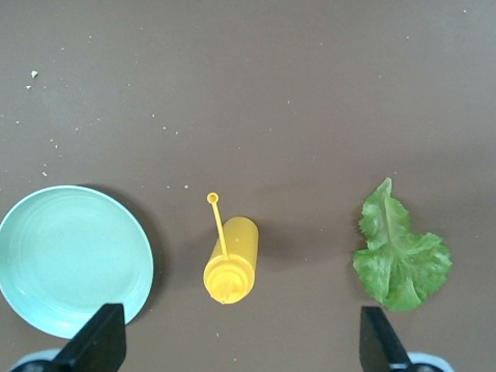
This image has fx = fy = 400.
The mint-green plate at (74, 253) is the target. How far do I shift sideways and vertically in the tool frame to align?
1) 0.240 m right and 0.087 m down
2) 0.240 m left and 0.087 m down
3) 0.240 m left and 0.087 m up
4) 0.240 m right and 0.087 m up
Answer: 2) 0.240 m left and 0.087 m down
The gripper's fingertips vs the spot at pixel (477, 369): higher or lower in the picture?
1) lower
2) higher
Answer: 2) higher
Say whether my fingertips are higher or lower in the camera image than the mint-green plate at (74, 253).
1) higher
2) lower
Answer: 2) lower
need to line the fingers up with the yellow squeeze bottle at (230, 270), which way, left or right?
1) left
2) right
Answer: 1) left
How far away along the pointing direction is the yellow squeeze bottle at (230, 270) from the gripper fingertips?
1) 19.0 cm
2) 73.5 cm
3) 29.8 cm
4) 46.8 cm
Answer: 1) 19.0 cm
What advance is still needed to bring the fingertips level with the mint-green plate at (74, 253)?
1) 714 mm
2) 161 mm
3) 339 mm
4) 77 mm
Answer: 3) 339 mm
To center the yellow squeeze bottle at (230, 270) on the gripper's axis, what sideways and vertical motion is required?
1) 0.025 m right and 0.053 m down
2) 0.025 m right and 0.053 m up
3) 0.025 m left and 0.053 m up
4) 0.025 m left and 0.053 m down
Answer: 4) 0.025 m left and 0.053 m down
